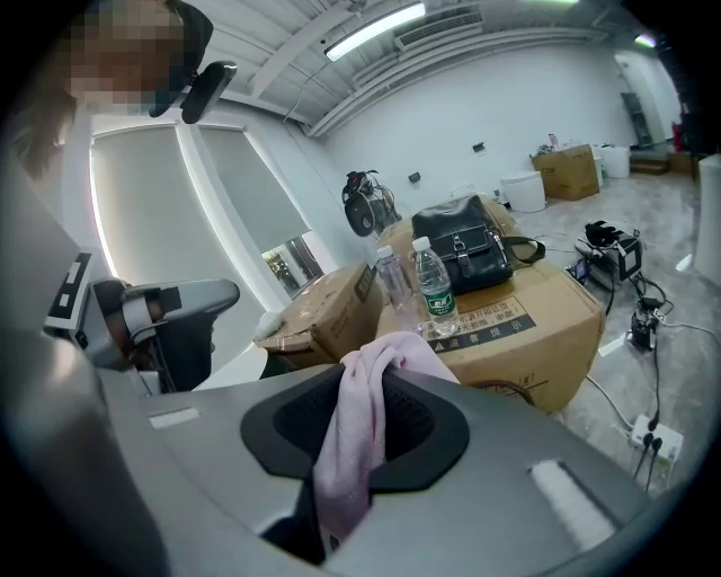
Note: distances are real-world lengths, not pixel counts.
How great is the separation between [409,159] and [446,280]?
2677 mm

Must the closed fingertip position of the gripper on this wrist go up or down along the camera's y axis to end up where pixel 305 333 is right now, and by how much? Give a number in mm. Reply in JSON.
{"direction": "down", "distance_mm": 119}

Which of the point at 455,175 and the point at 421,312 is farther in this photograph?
the point at 455,175

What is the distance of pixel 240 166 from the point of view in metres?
1.256

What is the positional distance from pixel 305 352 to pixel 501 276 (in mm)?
647

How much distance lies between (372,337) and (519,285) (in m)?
0.641

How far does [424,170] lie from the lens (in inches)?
85.85

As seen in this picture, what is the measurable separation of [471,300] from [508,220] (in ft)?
1.077

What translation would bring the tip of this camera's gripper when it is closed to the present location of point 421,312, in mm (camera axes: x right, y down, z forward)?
(179, 30, 362)

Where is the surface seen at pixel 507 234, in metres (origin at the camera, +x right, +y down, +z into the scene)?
(0.473, -0.159, 0.444)

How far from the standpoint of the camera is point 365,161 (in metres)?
2.398

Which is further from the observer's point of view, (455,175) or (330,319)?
(455,175)

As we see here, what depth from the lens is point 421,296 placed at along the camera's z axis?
0.546 metres

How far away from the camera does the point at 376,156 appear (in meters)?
2.297

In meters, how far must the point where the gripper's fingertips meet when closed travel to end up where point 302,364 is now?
0.651

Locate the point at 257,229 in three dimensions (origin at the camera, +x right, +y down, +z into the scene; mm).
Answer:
(-902, -471, 1306)

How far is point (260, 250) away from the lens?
128.7 cm

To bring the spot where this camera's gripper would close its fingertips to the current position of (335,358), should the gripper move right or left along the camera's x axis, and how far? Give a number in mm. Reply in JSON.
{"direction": "left", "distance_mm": 87}

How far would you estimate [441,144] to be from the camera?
191.0 centimetres

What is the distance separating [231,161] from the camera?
1171 mm

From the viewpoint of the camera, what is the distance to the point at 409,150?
2.104 meters

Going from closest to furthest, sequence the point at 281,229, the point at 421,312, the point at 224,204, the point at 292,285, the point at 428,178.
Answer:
1. the point at 421,312
2. the point at 224,204
3. the point at 281,229
4. the point at 292,285
5. the point at 428,178

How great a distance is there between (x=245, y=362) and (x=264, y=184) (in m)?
1.677

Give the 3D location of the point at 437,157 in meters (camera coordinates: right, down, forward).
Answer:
(1.097, -1.833, 2.017)

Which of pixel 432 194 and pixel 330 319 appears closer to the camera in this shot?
pixel 330 319

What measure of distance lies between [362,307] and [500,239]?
2.024 feet

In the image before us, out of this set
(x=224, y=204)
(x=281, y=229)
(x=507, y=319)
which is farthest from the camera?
(x=281, y=229)
